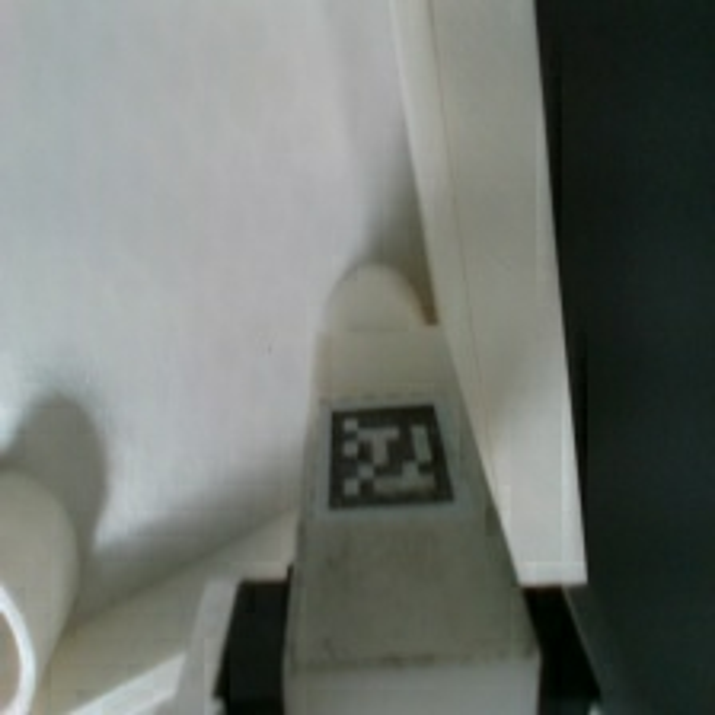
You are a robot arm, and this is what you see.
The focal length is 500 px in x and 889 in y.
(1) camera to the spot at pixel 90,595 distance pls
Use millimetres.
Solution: It's about 164mm away.
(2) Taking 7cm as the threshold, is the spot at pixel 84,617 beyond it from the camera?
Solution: yes
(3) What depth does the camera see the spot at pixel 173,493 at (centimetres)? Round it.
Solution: The spot at pixel 173,493 sits about 16cm away.
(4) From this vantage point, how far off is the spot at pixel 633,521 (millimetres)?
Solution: It's roughly 167mm from the lens.
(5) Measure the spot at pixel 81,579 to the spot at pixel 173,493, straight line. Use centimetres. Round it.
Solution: 4cm
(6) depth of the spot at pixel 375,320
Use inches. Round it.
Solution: Around 5in.
